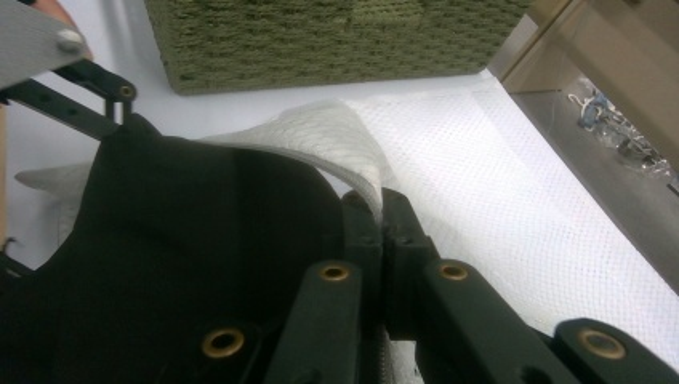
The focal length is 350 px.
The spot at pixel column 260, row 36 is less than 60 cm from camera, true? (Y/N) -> Y
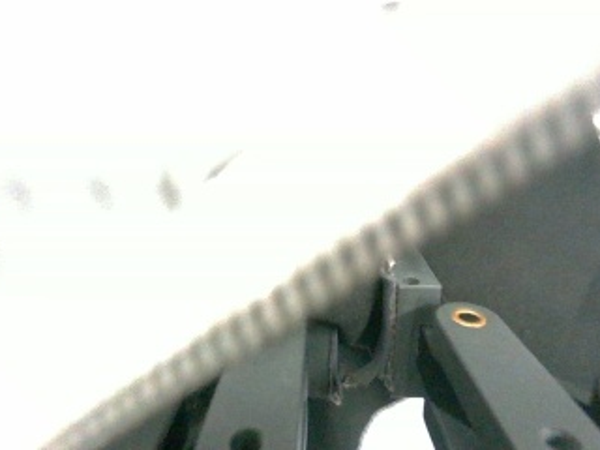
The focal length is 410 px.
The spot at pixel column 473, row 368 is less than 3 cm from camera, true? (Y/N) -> N
